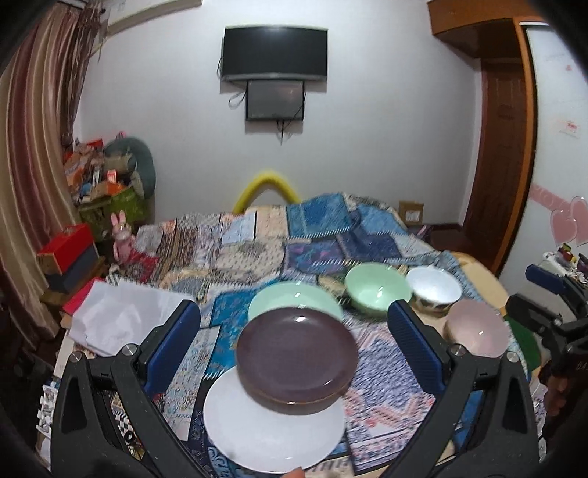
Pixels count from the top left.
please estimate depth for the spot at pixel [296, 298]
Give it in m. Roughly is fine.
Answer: 0.48 m
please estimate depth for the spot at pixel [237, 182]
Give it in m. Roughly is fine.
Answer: 1.62 m
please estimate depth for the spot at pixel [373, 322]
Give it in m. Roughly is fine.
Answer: 0.40 m
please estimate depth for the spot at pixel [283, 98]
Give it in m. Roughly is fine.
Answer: 1.33 m
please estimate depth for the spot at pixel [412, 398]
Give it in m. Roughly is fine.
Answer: 0.25 m
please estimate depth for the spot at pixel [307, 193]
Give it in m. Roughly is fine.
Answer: 1.75 m
